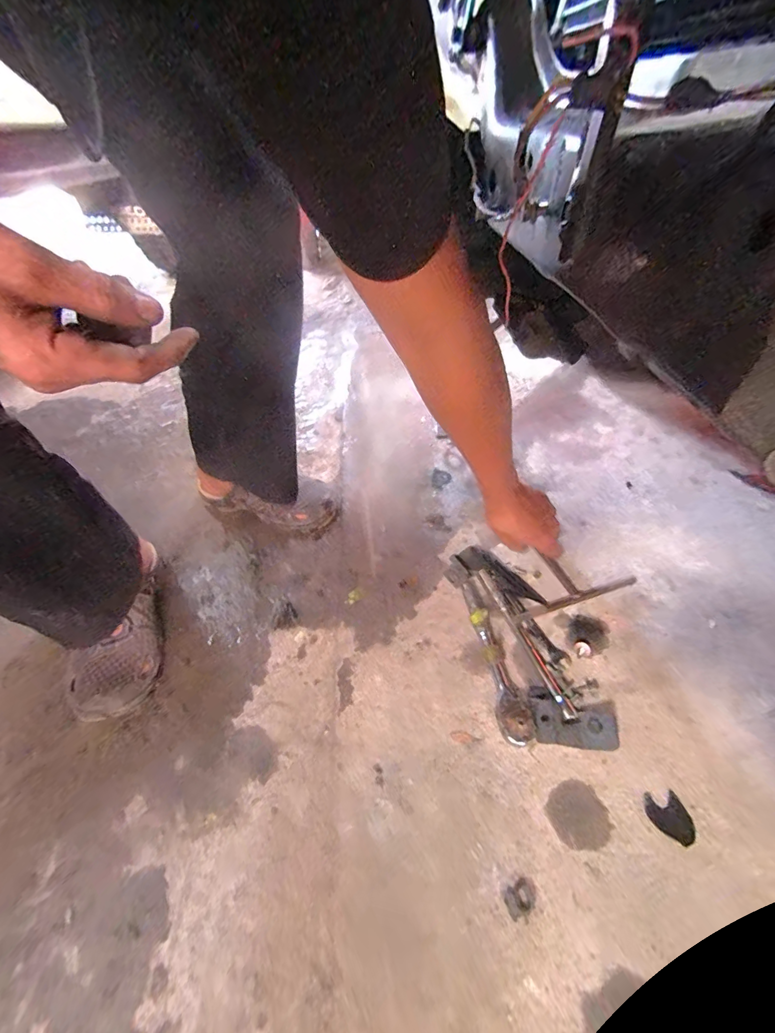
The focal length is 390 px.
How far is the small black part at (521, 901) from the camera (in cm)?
33.0
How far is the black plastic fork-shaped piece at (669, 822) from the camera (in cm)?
36.2
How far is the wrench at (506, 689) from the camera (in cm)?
46.6
